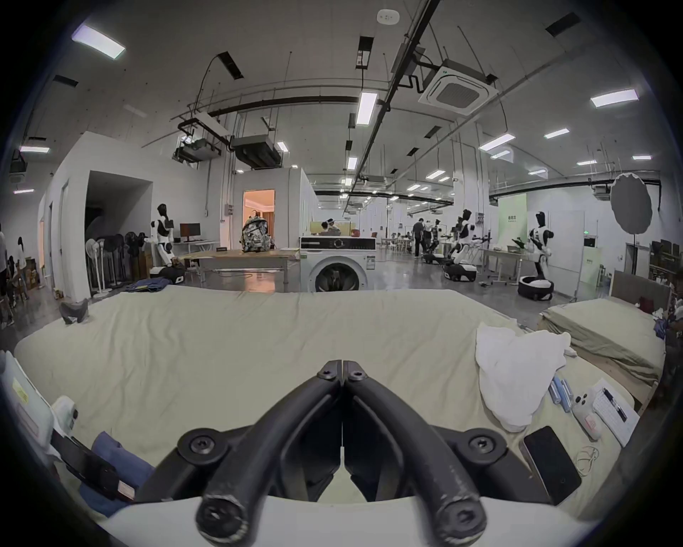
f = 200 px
**Question:** What depth does the camera see the point at 488,133 at, in m? Reply in plain English.
**Answer:** The point at 488,133 appears at a camera distance of 4.95 meters.

**Question:** depth of the point at 282,339
Answer in m. Reply in plain English.
**Answer:** The point at 282,339 sits 0.54 meters from the camera.

**Question:** depth of the point at 205,209
Answer in m. Reply in plain English.
**Answer:** The picture puts the point at 205,209 at a depth of 5.22 meters.

**Question:** Find the depth of the point at 484,223. Answer in m. Reply in plain English.
**Answer:** The scene depth at the point at 484,223 is 5.50 meters.

